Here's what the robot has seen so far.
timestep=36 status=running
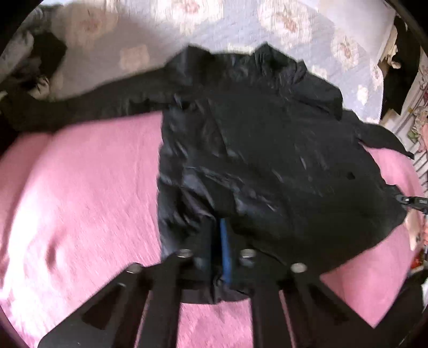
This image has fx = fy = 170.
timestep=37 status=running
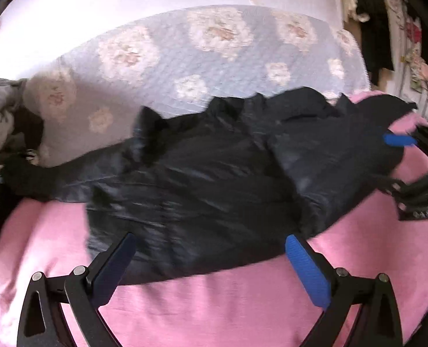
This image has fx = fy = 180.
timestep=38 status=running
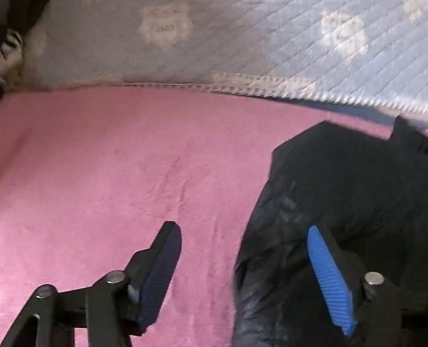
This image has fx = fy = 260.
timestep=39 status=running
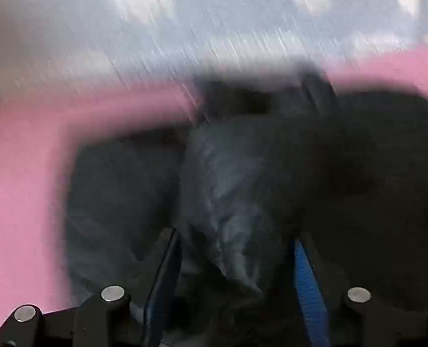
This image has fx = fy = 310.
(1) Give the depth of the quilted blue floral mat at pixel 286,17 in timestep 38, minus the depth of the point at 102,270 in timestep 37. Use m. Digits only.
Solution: 0.286
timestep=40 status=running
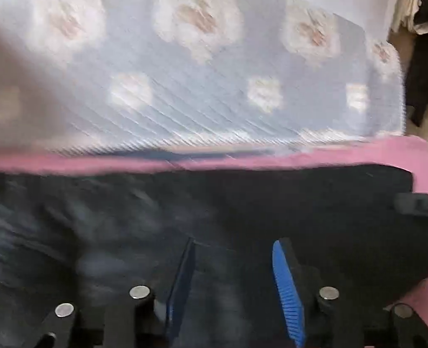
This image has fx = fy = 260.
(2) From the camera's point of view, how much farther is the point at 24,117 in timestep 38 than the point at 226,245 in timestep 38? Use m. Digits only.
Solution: 0.081
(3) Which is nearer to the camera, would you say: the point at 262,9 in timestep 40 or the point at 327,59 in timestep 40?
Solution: point at 262,9 in timestep 40
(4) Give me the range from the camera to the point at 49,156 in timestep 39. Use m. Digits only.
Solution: 0.264
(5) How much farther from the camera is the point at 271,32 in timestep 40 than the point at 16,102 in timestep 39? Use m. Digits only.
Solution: 0.196
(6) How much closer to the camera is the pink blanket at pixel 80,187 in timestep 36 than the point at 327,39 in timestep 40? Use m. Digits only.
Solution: 0.421
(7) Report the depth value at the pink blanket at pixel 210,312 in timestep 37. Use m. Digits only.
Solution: 0.149
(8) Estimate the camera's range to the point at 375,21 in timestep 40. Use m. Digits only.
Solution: 0.675
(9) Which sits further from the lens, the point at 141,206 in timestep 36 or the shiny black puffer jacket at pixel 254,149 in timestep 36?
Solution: shiny black puffer jacket at pixel 254,149 in timestep 36
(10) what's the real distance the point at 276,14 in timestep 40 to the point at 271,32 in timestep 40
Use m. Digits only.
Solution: 0.054
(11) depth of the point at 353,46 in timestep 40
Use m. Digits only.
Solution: 0.608
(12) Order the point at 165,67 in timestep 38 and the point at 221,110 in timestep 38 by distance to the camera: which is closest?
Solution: point at 221,110 in timestep 38
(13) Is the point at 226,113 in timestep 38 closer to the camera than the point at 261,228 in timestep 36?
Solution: no
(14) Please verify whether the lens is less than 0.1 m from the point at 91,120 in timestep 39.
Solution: no
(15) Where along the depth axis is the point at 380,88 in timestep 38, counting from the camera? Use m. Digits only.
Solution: 0.362
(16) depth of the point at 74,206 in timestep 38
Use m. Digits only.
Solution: 0.221
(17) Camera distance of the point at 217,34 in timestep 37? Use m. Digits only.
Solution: 0.435
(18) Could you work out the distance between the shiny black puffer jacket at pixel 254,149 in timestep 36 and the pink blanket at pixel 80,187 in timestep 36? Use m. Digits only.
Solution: 0.252
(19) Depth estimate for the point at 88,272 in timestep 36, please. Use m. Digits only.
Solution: 0.110
